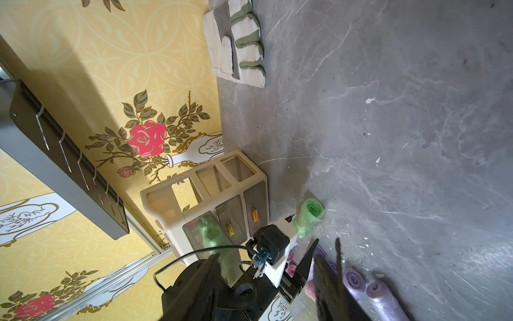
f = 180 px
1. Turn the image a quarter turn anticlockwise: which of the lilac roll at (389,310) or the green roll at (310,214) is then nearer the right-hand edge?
the lilac roll
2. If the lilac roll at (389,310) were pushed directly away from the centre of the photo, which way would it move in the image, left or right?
right
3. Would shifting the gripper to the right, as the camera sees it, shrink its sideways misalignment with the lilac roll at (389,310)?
yes
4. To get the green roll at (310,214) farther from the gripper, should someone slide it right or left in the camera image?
right
